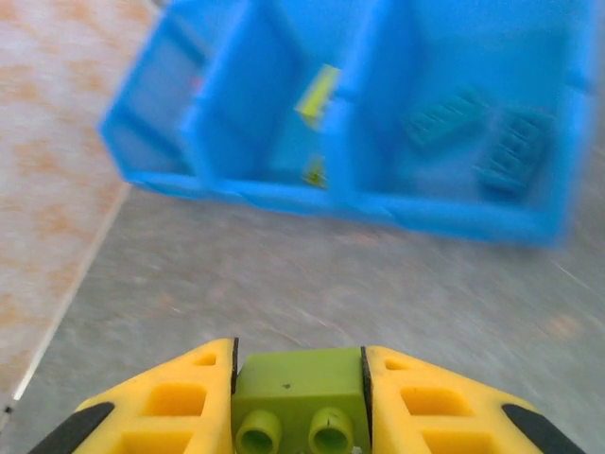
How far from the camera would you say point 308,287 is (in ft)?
1.15

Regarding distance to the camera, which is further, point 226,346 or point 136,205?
point 136,205

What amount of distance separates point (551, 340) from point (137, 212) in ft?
1.60

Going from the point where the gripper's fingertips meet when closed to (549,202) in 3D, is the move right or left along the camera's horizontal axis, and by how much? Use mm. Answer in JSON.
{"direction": "right", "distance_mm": 147}

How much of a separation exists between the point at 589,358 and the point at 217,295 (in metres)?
0.32

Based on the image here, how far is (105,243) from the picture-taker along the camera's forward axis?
0.52 meters

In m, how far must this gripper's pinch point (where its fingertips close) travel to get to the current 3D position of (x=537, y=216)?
0.21

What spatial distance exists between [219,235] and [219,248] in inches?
0.67

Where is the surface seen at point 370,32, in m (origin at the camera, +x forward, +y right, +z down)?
(0.289, 0.050, -0.150)

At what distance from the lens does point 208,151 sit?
35.8 centimetres

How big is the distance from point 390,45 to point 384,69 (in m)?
0.03

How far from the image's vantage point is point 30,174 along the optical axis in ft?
1.67

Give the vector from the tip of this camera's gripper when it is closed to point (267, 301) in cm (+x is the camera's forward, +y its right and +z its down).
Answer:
(27.0, -3.8, 4.1)

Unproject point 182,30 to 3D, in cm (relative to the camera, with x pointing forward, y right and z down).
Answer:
(48.9, -16.5, -25.8)

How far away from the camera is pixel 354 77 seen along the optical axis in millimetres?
277

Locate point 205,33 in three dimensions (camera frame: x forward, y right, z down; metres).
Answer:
(0.495, -0.136, -0.257)

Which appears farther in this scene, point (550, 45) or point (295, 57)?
point (295, 57)

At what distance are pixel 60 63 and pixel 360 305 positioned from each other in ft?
1.75

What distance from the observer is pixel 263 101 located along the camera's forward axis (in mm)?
414

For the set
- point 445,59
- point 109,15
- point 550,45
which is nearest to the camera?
point 550,45

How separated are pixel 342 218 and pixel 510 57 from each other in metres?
0.23

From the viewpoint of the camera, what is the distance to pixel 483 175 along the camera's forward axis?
29.7cm

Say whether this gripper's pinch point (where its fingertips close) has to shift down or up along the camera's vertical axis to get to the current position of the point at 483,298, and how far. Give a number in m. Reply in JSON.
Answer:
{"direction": "down", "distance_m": 0.022}

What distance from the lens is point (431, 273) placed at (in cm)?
30.6

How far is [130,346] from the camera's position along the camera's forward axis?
41.8 centimetres

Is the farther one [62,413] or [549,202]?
[62,413]

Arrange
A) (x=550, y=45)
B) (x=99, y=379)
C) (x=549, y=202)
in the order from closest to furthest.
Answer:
(x=549, y=202) → (x=550, y=45) → (x=99, y=379)
